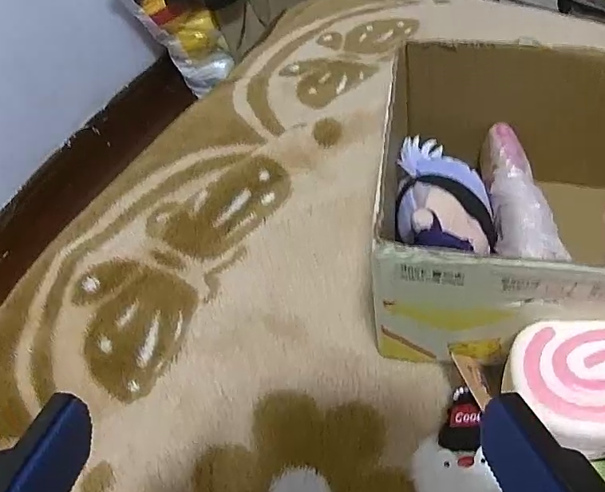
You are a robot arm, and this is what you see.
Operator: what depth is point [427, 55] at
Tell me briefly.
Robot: Along the camera's viewing axis, point [427, 55] is 25.9 centimeters out.
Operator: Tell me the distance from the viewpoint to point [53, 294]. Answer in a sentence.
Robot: As far as I can tell, point [53, 294] is 34.0 centimeters from the camera.
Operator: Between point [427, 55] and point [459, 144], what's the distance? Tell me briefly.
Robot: Going straight from point [427, 55] to point [459, 144] covers 7.2 centimeters.
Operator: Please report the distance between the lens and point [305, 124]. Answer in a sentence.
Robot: In this image, the depth of point [305, 124] is roughly 38.4 centimeters.
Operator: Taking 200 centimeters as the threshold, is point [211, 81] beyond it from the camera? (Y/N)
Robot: N
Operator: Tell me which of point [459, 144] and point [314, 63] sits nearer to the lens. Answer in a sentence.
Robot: Between point [459, 144] and point [314, 63], the one more in the foreground is point [459, 144].
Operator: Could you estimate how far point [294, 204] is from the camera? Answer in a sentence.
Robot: From the viewpoint of this photo, point [294, 204] is 34.4 centimeters away.
